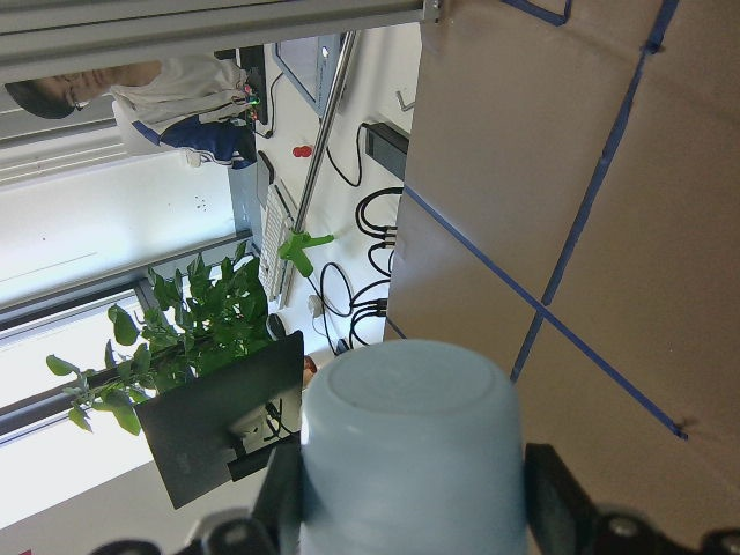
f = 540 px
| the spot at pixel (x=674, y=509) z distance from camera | 47.0 centimeters. |
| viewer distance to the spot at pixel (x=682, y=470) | 44.8 centimeters. |
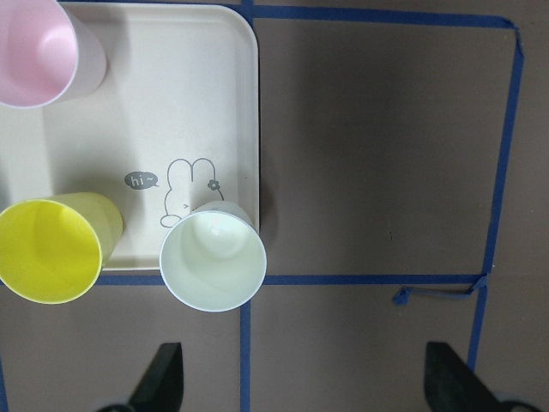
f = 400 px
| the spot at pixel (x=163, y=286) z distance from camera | 37.9 centimeters. |
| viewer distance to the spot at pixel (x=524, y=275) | 40.1 centimeters. |
